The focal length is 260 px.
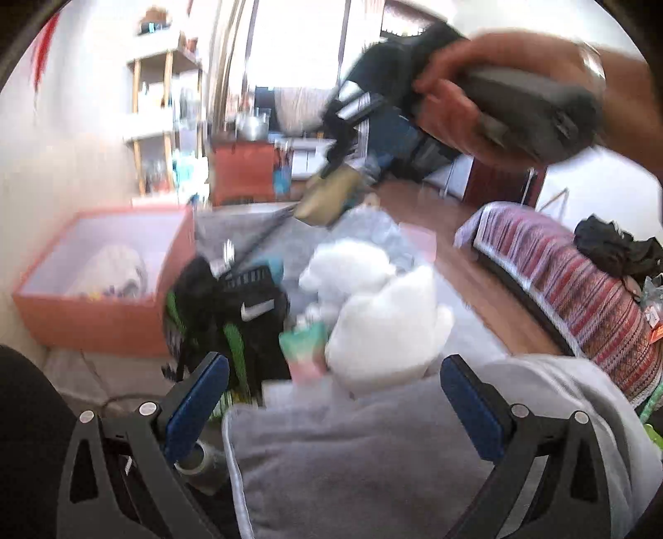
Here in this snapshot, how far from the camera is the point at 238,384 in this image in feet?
0.944

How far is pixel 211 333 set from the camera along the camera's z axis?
315mm

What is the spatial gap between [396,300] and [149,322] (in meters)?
0.314

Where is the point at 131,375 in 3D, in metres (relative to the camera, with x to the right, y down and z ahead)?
(-0.276, 0.126, 0.256)

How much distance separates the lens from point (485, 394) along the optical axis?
0.072 meters

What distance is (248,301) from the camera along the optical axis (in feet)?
1.129

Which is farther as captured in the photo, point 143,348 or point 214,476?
point 143,348

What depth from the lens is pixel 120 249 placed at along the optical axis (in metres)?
0.394

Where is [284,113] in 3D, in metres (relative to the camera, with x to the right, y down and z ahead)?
(-0.359, -1.315, 1.630)

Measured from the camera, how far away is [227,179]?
1.300 m

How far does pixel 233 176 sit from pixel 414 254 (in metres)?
1.211

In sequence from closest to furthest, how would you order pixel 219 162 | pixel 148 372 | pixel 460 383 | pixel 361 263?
pixel 460 383
pixel 148 372
pixel 361 263
pixel 219 162

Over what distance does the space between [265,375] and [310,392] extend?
61mm

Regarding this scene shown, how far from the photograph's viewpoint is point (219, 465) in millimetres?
207

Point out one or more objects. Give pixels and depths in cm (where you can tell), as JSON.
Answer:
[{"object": "grey blanket", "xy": [373, 463]}, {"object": "black bag", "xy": [231, 315], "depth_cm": 33.0}, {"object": "pastel bottle", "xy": [306, 349], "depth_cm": 33.9}, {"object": "striped red cushion", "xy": [579, 298]}, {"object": "orange cabinet", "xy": [242, 173], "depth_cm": 132.5}]

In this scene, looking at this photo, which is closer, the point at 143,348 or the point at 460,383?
the point at 460,383

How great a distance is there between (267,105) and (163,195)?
1387 millimetres

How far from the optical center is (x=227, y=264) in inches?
18.00
